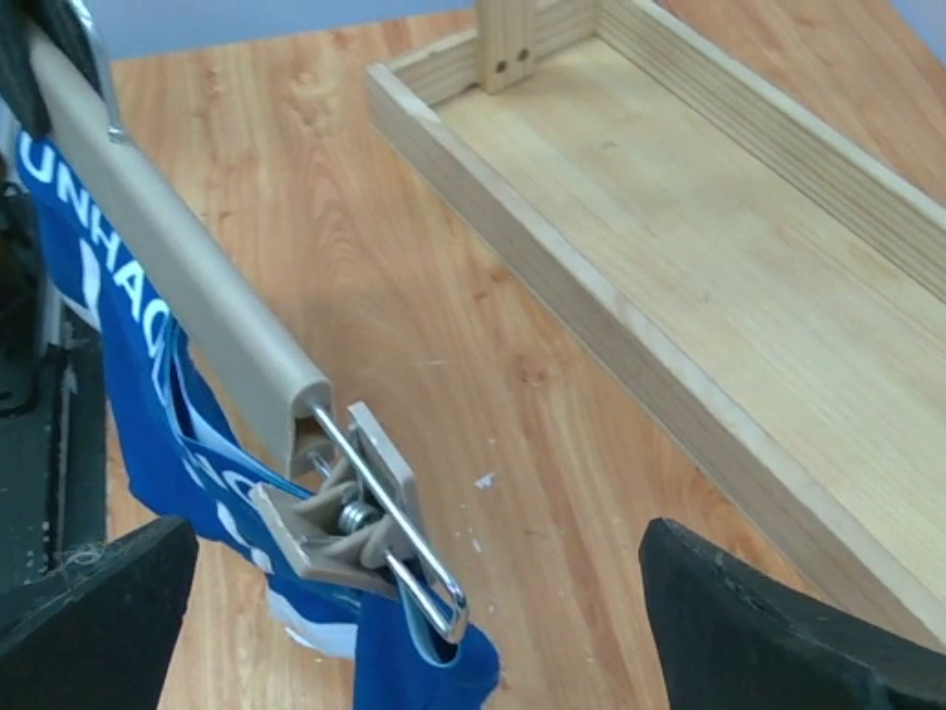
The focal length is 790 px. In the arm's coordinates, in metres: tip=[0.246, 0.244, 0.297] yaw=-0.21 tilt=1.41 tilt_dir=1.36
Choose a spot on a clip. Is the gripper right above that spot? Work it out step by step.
Clip: at (366, 524)
Spot straight below the gripper: (417, 538)
Error right in the image: about -0.010 m
Error up in the image: about 0.003 m
Image right, in the arm's axes = (cos(yaw), sin(yaw)) = (cos(-0.21), sin(-0.21)) = (0.978, -0.208)
Image up, in the arm's axes = (-sin(yaw), cos(yaw)) = (0.208, 0.978)
Move = error right * image right + error up * image up = -0.010 * (0.978, -0.208) + 0.003 * (0.208, 0.978) = (-0.009, 0.005) m
Target = tip + move = (0.246, 0.244) + (-0.009, 0.005) = (0.237, 0.249) m
Length of the move = sqrt((-0.009)^2 + 0.005^2) = 0.010 m
Lined up (within 0.02 m)? 0.010 < 0.02, so yes
